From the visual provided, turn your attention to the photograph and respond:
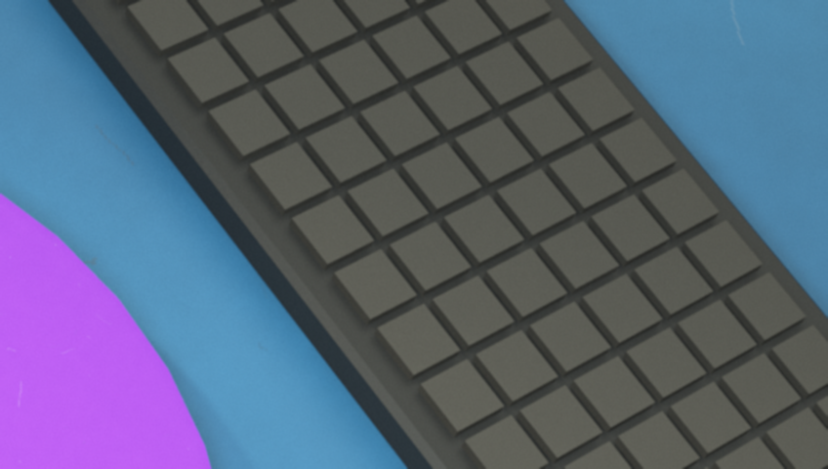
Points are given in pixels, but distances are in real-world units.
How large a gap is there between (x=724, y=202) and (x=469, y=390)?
10.7cm

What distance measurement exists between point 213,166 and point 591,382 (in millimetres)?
114

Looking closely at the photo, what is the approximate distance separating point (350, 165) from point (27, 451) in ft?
0.41

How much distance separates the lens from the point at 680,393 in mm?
908

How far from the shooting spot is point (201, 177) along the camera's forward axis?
35.75 inches

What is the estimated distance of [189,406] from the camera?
34.59 inches

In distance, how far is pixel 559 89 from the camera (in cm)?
95.0

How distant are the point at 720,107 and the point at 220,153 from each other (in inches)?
6.30

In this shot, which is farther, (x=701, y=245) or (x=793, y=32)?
(x=793, y=32)

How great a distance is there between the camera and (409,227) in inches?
35.92

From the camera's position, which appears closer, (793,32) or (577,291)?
(577,291)

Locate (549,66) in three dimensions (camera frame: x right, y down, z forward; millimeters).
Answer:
(38, -46, 953)

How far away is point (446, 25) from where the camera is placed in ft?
3.12

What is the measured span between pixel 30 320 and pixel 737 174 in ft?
0.73

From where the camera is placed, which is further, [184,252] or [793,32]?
[793,32]

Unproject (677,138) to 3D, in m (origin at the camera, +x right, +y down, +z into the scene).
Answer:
(0.073, -0.027, 0.956)

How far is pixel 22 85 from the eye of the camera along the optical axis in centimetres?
91.9

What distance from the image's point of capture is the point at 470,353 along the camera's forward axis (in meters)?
0.90

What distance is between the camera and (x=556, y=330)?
904 millimetres

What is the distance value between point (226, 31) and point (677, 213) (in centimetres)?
13.2

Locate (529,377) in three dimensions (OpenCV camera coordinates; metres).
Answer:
(0.030, 0.037, 0.893)
